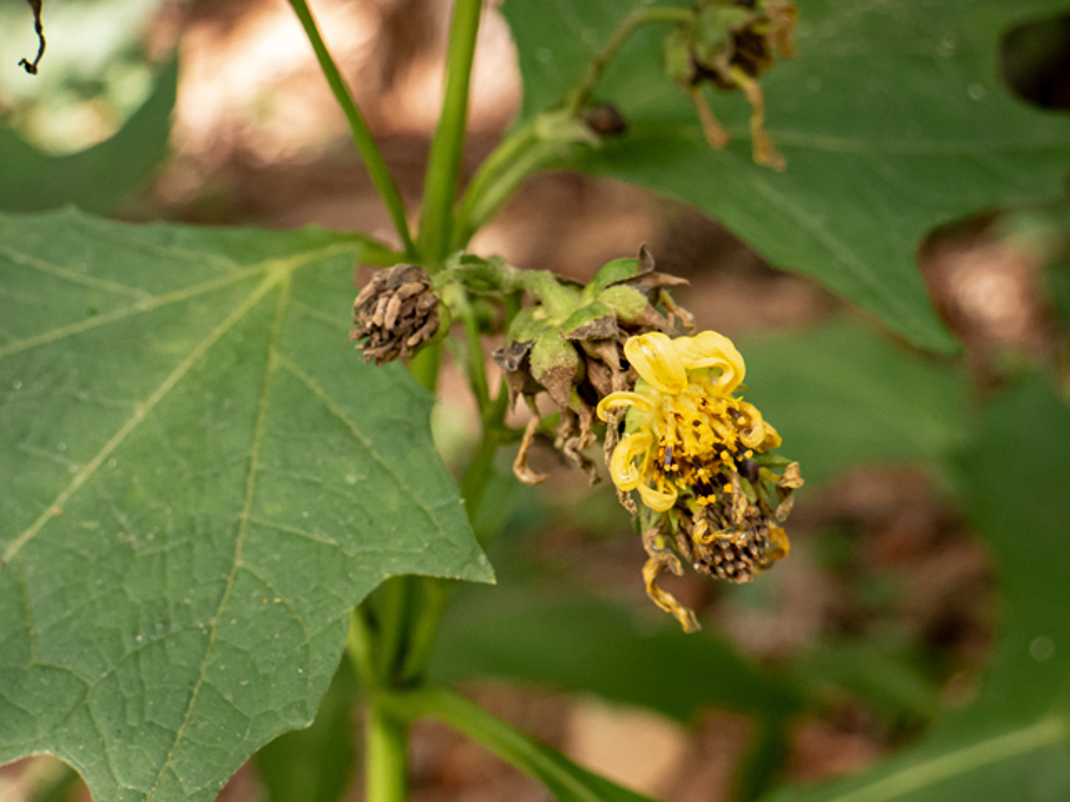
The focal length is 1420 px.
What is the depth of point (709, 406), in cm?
15.6
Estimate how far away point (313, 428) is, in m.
0.176
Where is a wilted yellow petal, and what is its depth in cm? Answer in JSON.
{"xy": [713, 358], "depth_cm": 15.3}
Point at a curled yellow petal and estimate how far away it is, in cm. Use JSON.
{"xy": [657, 361], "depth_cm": 15.3}
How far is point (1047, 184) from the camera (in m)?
0.226
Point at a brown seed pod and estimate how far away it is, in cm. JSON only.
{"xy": [395, 314], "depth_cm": 16.1}
